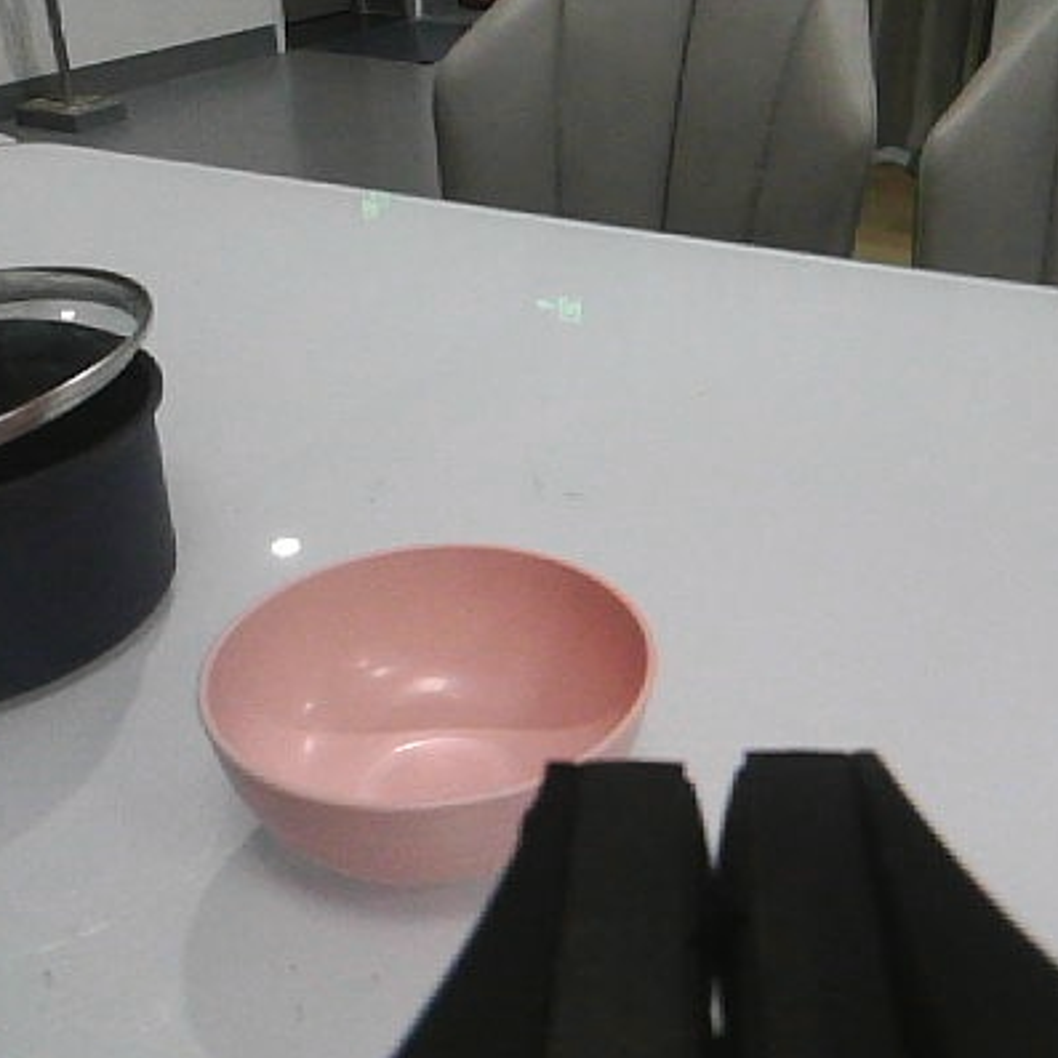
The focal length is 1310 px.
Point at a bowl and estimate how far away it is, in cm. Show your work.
Location: (390, 702)
Edges: (272, 832), (567, 562)
Apparent size = sqrt((567 - 272)^2 + (832 - 562)^2) = 400 px
Real size: about 13.0 cm
Distance = focal length * real size / apparent size = 1310 * 13.0 / 400 = 42.6 cm
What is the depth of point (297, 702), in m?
0.416
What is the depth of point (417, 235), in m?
0.939
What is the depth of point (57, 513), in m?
0.438
